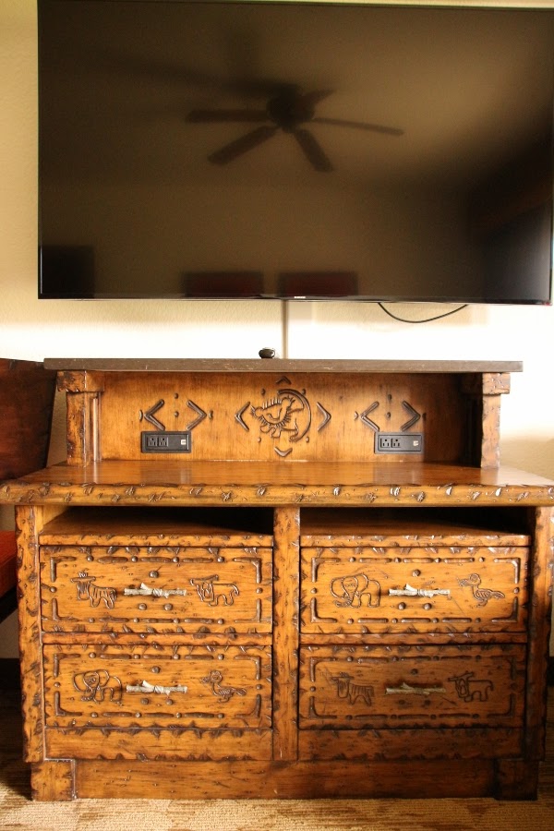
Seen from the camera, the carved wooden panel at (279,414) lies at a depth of 1.6m.
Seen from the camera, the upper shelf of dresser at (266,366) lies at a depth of 1.5m.
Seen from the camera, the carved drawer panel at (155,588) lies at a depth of 1.4m.
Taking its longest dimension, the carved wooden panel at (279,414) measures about 0.9m.
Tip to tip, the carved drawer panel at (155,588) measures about 0.5m.
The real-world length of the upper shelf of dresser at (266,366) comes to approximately 1.1m.
